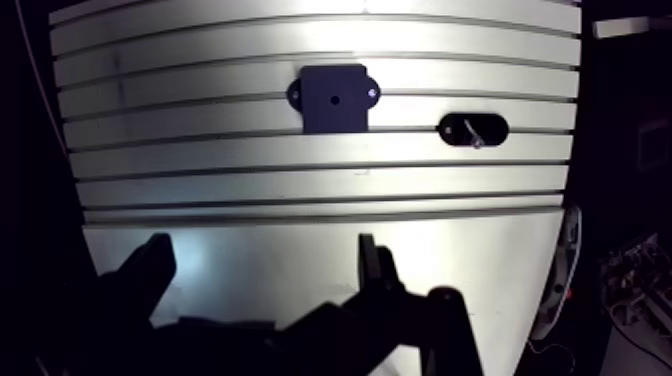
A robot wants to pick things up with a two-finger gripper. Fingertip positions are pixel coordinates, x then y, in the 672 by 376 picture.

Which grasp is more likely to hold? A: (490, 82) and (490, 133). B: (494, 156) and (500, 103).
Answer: B

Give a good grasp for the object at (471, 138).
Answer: [[490, 108], [490, 150]]

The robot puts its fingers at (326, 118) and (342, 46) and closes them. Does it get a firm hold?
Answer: No

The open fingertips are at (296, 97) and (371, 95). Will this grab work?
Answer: Yes

